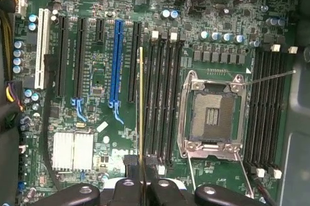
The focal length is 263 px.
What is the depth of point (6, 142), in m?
0.24
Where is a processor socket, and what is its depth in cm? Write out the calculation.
Position in the image: (211, 117)
Endpoints: (208, 155), (214, 80)
Size in the image = √((214 − 208)² + (155 − 80)²) = 75 px
True size ≈ 8.6 cm
Distance from the camera = focal length × true size / size in the image = 263 × 8.6 / 75 = 30.2 cm
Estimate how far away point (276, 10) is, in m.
0.30
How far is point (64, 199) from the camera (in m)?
0.09
